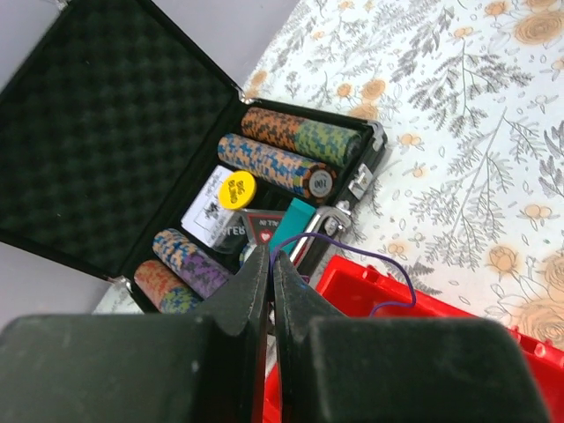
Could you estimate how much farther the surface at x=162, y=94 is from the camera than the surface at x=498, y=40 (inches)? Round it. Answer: 3
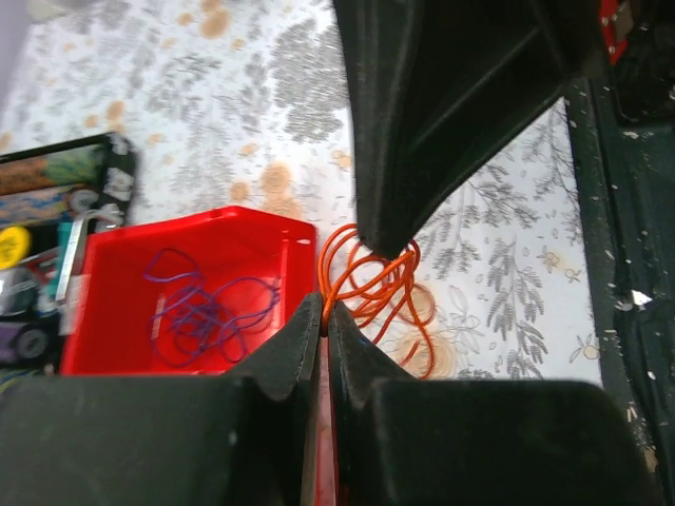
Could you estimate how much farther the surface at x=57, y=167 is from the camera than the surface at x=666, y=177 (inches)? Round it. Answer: 6
